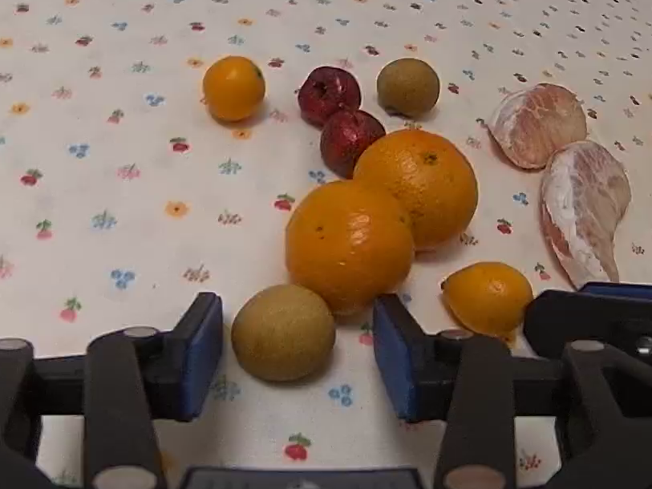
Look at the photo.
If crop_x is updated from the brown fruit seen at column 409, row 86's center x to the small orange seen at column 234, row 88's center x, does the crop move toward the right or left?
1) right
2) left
2
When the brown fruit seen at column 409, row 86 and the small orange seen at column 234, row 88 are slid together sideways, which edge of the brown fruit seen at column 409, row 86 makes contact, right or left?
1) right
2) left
2
